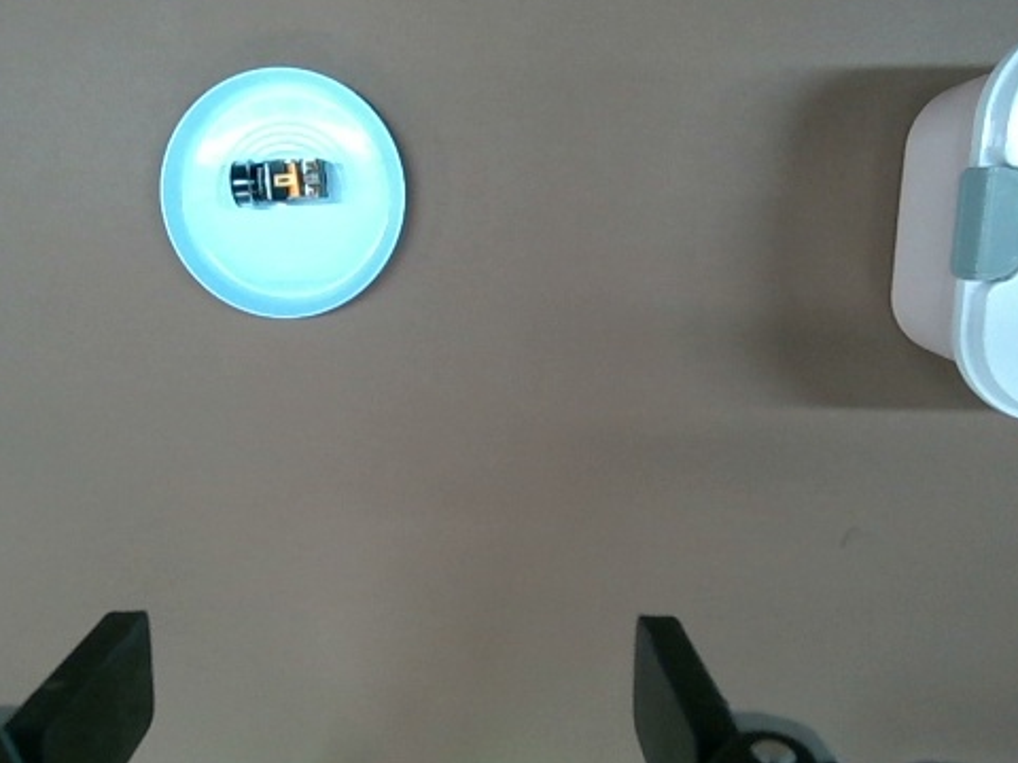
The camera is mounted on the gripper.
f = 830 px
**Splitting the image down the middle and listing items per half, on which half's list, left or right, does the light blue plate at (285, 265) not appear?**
Right

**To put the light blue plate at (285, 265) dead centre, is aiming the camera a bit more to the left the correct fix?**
Yes

